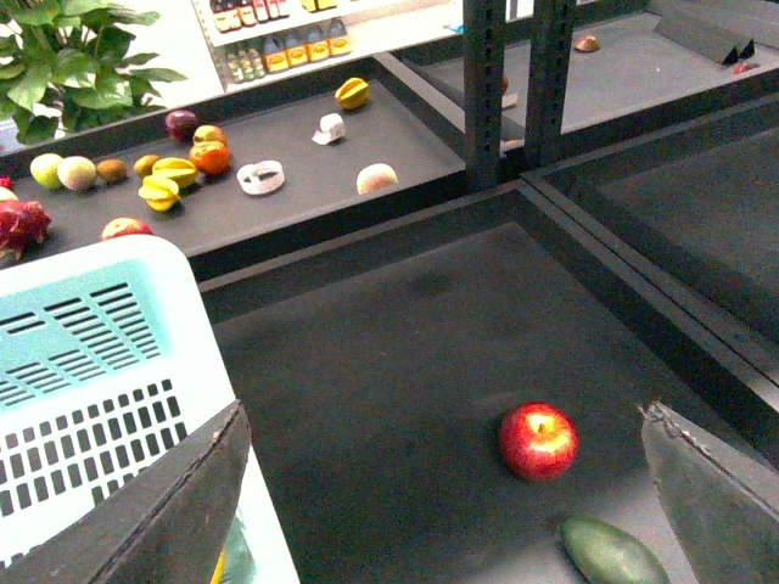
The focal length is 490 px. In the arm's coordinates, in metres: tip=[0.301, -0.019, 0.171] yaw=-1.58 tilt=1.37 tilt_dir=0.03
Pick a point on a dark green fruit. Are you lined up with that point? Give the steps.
Dark green fruit: at (610, 549)
Going straight down, the gripper lands: below the picture
Gap right in the picture ≈ 0.130 m
Gap up in the picture ≈ 0.114 m
Picture right, in the arm's axes = (cos(yaw), sin(yaw)) = (cos(-1.58), sin(-1.58)) = (-0.009, -1.000)
Picture up, in the arm's axes = (-sin(yaw), cos(yaw)) = (1.000, -0.009)
Move = gap right * picture right + gap up * picture up = 0.130 * (-0.009, -1.000) + 0.114 * (1.000, -0.009) = (0.113, -0.131) m
Goal = tip + move = (0.301, -0.019) + (0.113, -0.131) = (0.414, -0.150) m
Length of the move = sqrt(0.113^2 + (-0.131)^2) = 0.173 m
Lined up (within 0.02 m)? 0.173 >= 0.02, so no
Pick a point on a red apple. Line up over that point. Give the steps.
Red apple: at (538, 441)
Going straight down, the gripper lands: below the picture
Gap right in the picture ≈ 0.086 m
Gap up in the picture ≈ 0.214 m
Picture right, in the arm's axes = (cos(yaw), sin(yaw)) = (cos(-1.58), sin(-1.58)) = (-0.009, -1.000)
Picture up, in the arm's axes = (-sin(yaw), cos(yaw)) = (1.000, -0.009)
Move = gap right * picture right + gap up * picture up = 0.086 * (-0.009, -1.000) + 0.214 * (1.000, -0.009) = (0.213, -0.088) m
Goal = tip + move = (0.301, -0.019) + (0.213, -0.088) = (0.514, -0.107) m
Length of the move = sqrt(0.213^2 + (-0.088)^2) = 0.230 m
Lined up already (within 0.02 m)? 0.230 >= 0.02, so no
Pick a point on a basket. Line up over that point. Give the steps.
Basket: at (110, 354)
Going straight down, the gripper lands: below the picture
Gap right in the picture ≈ -0.275 m
Gap up in the picture ≈ 0.206 m
Picture right, in the arm's axes = (cos(yaw), sin(yaw)) = (cos(-1.58), sin(-1.58)) = (-0.009, -1.000)
Picture up, in the arm's axes = (-sin(yaw), cos(yaw)) = (1.000, -0.009)
Move = gap right * picture right + gap up * picture up = -0.275 * (-0.009, -1.000) + 0.206 * (1.000, -0.009) = (0.208, 0.273) m
Goal = tip + move = (0.301, -0.019) + (0.208, 0.273) = (0.509, 0.254) m
Length of the move = sqrt(0.208^2 + 0.273^2) = 0.343 m
Lined up already (within 0.02 m)? 0.343 >= 0.02, so no
